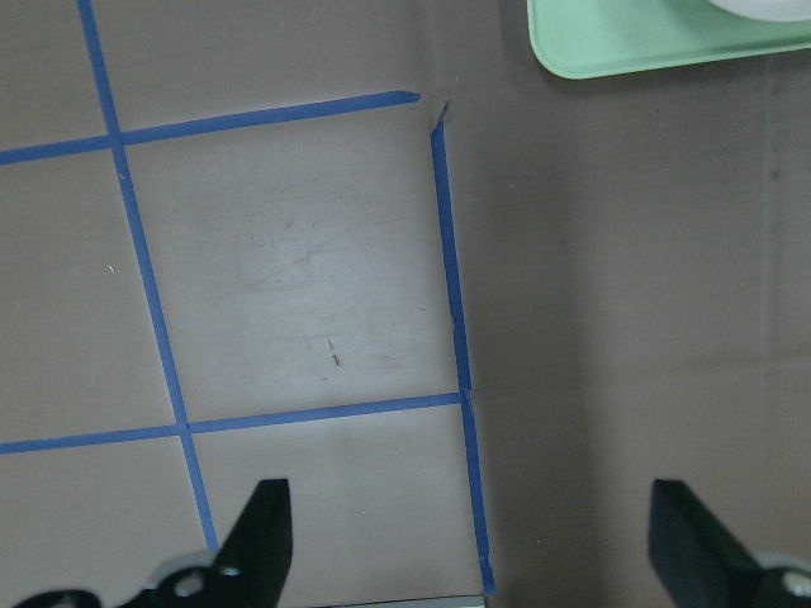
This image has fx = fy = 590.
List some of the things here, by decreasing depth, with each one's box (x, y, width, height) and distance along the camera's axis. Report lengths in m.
1. blue tape: [0, 426, 179, 29]; 0.506 m
2. blue tape: [0, 136, 110, 30]; 0.448 m
3. blue tape: [123, 90, 296, 54]; 0.438 m
4. green plastic tray: [528, 0, 283, 79]; 0.421 m

